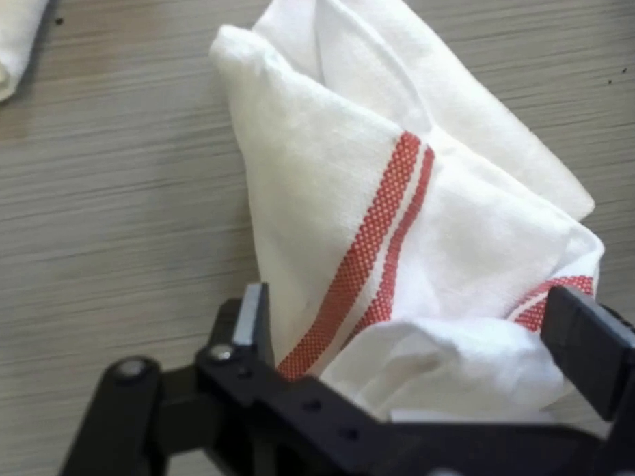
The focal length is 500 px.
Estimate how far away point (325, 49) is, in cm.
17.1
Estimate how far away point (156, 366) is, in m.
0.108
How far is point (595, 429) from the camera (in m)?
0.233
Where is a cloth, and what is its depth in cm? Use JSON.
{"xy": [420, 207], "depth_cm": 16.2}
